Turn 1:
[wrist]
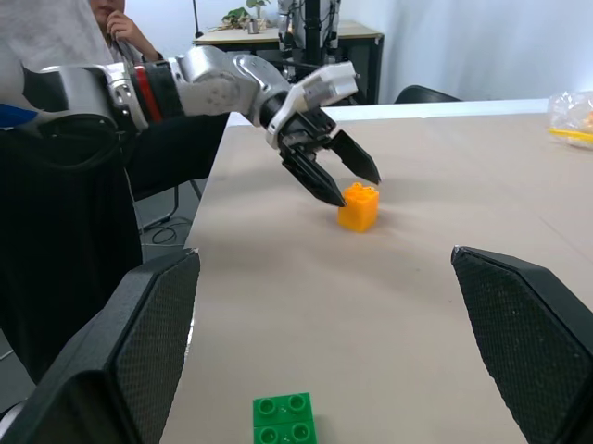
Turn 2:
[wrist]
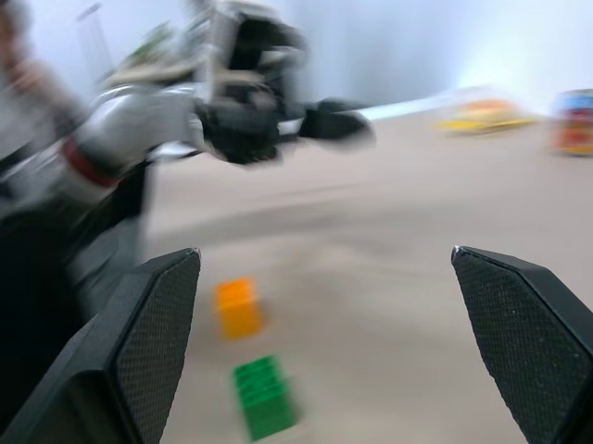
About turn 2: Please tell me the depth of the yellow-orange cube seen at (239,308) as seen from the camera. 28.5 cm or so.
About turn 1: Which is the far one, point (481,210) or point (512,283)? Looks like point (481,210).
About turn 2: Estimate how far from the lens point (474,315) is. I'd estimate 9.2 cm.
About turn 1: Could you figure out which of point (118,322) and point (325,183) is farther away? Point (325,183) is the farther one.
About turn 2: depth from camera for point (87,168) About 38.3 cm from the camera.
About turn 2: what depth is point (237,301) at Roughly 28.6 cm from the viewpoint.
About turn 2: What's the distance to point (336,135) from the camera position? 32.9 cm from the camera.
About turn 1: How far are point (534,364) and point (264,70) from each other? Close to 40.0 cm.
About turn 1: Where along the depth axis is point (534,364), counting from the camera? Looks like 7.0 cm.
